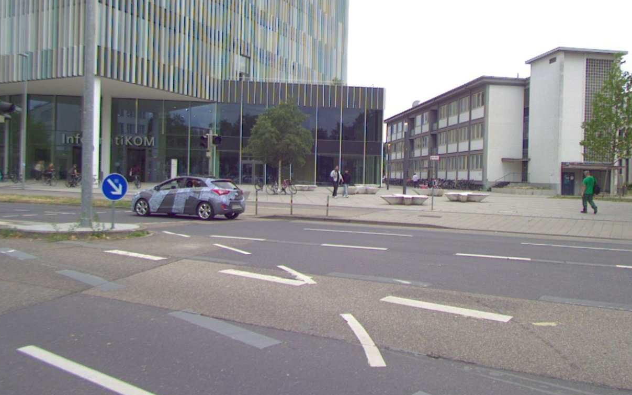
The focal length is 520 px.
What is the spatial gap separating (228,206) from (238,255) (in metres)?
8.35

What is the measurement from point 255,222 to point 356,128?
36.9m

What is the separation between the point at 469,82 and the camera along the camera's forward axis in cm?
5544

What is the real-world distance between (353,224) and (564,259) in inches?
333

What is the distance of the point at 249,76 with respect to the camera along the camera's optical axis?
55534mm

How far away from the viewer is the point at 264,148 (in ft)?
106

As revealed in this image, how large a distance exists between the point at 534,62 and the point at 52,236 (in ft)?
164

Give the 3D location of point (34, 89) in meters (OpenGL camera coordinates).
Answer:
(-25.09, 9.26, -46.71)

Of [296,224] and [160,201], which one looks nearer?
[296,224]

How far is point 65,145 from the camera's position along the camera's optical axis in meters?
49.7

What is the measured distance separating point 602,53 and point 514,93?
8.81m

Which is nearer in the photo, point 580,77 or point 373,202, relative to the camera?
point 373,202

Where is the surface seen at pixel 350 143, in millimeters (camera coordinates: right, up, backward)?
(3517, 5348, -52634)

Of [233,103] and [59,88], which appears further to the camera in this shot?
[233,103]

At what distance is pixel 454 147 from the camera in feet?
201

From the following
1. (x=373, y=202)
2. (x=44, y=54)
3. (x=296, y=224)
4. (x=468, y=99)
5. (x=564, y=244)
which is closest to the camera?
(x=564, y=244)

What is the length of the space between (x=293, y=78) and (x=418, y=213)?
151ft

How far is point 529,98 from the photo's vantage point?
56128 millimetres

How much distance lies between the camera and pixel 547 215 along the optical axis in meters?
20.1

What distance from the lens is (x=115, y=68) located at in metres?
39.9

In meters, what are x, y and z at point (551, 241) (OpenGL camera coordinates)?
(6.05, -1.09, -13.20)

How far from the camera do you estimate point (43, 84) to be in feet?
143

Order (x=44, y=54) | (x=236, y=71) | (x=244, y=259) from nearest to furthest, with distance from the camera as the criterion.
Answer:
(x=244, y=259) → (x=44, y=54) → (x=236, y=71)
